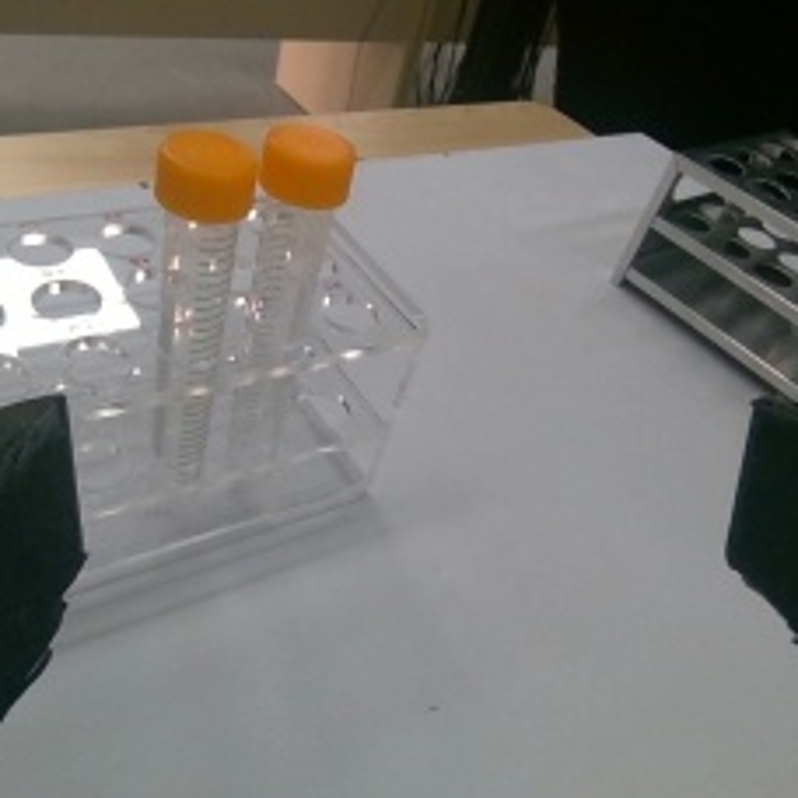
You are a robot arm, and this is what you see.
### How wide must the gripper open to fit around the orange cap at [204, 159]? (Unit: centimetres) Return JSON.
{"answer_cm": 1.9}

